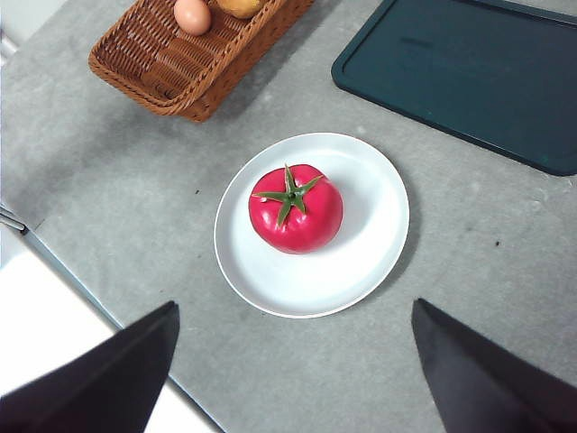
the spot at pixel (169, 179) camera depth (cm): 46.7
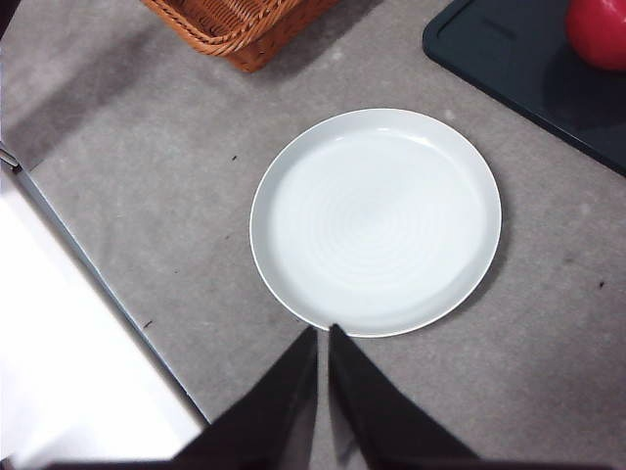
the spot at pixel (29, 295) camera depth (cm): 38.3
